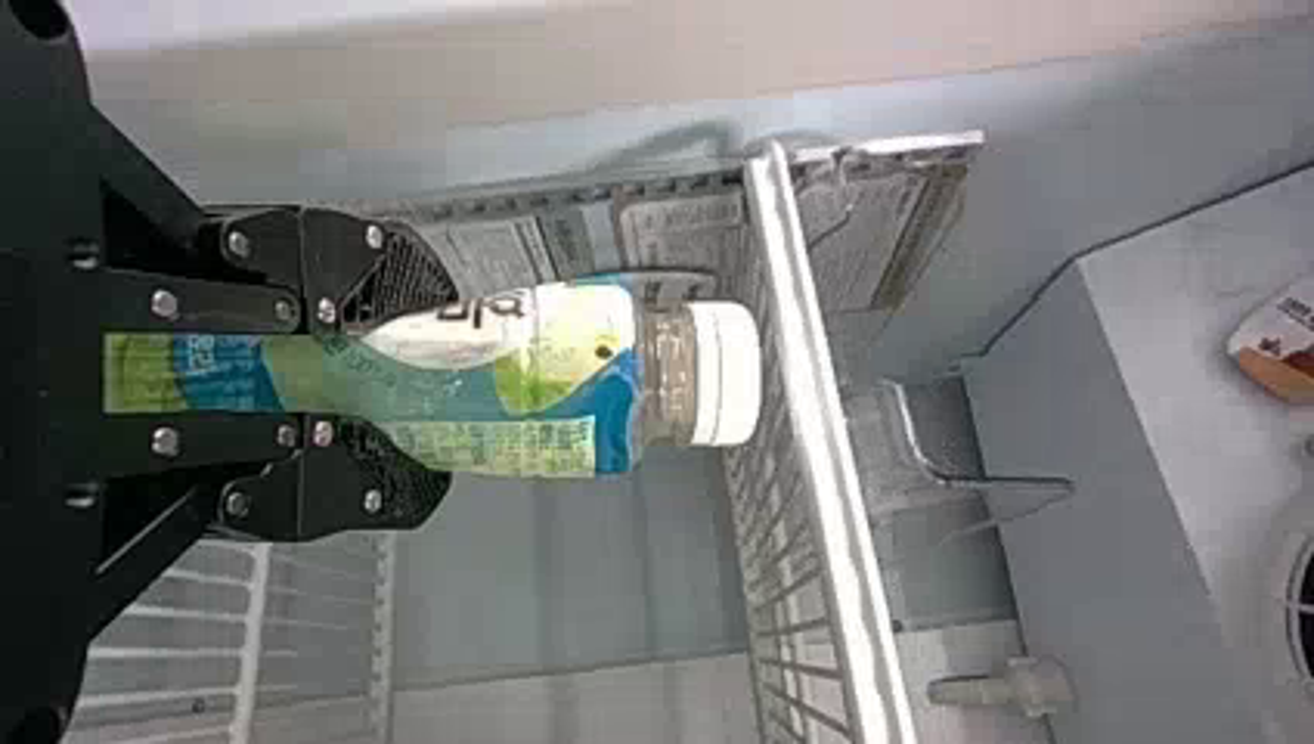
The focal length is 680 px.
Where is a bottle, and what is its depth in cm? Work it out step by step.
Pixel: (528, 379)
Edge pixels: (425, 312), (442, 466)
Size in the image = sqrt((442 - 425)**2 + (466 - 312)**2) = 155 px
Real size ~ 3.4 cm
Distance = focal length * real size / size in the image = 680 * 3.4 / 155 = 14.9 cm
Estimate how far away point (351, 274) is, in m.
0.139
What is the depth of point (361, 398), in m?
0.139
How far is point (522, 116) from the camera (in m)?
0.252
